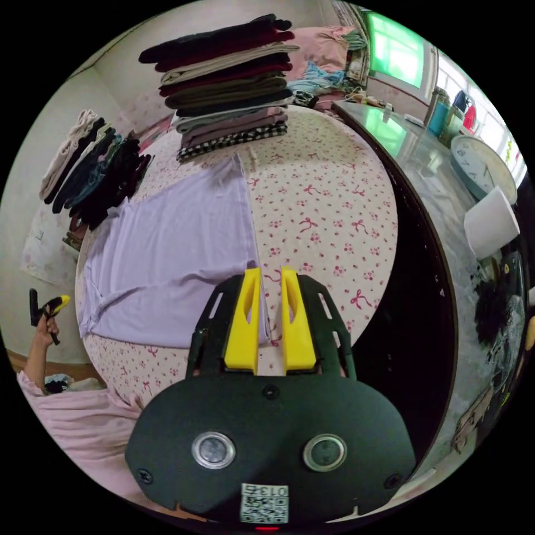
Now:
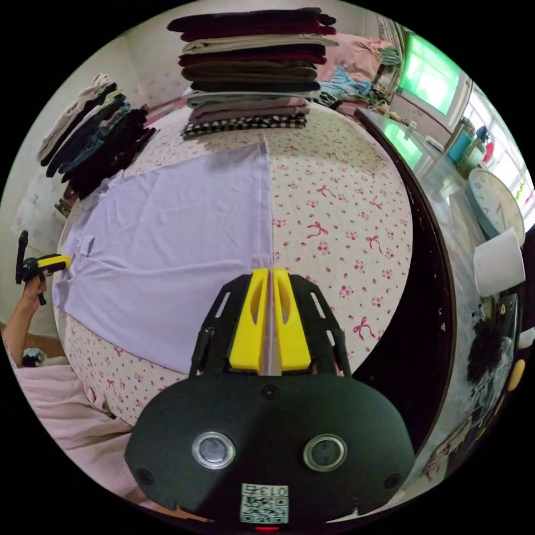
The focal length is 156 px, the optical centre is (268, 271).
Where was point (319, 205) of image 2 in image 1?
[307, 203]
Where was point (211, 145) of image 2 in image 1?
[206, 164]
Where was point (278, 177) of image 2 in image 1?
[270, 185]
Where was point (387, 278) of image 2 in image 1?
[376, 254]
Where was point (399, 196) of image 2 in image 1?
[380, 180]
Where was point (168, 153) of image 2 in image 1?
[169, 177]
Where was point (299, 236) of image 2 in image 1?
[293, 232]
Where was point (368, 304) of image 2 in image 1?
[360, 278]
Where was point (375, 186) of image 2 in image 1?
[356, 176]
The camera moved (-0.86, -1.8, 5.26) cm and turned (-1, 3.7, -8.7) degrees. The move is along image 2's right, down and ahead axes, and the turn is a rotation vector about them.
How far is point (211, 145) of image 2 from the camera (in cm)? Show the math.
In image 1: (206, 164)
Lens distortion: too large to triangulate
Estimated depth ≈ 36.2 cm
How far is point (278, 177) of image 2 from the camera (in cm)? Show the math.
In image 1: (270, 185)
Lens distortion: too large to triangulate
Estimated depth ≈ 29.6 cm
